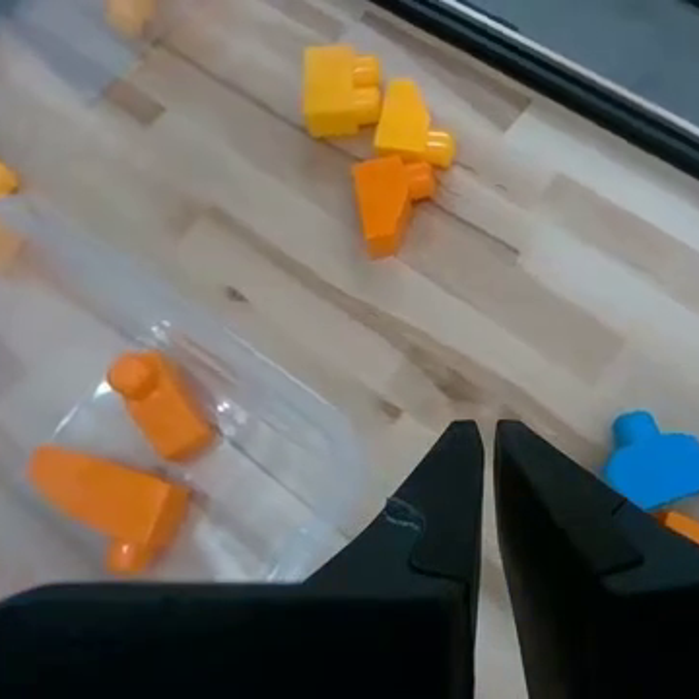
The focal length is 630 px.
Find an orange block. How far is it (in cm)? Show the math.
Position in the image: (144, 377)
Opposite edges: (128, 353), (195, 453)
Apparent size = √((195 − 128)² + (453 − 353)²) = 120 px
Physical size ≈ 7.7 cm
Distance from the camera = focal length × physical size / apparent size = 630 × 7.7 / 120 = 40.4 cm
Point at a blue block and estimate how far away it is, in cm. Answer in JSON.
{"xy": [659, 466], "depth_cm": 37.9}
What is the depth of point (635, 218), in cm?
46.9
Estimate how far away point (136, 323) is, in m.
0.46
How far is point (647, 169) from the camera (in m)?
0.48
